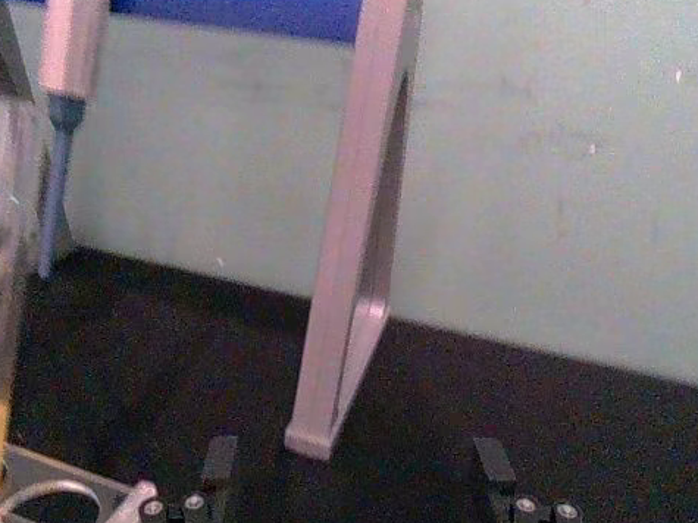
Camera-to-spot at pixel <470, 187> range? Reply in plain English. Roughly 41.9 centimeters from the viewpoint.
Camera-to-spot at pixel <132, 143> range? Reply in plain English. Roughly 47.3 centimeters from the viewpoint.
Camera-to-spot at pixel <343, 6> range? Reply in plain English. Roughly 27.6 centimeters from the viewpoint.
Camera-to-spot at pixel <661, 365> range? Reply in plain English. Roughly 43.1 centimeters from the viewpoint.
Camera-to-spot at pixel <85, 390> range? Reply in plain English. Roughly 33.5 centimeters from the viewpoint.
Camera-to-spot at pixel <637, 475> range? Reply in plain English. Roughly 32.9 centimeters from the viewpoint.
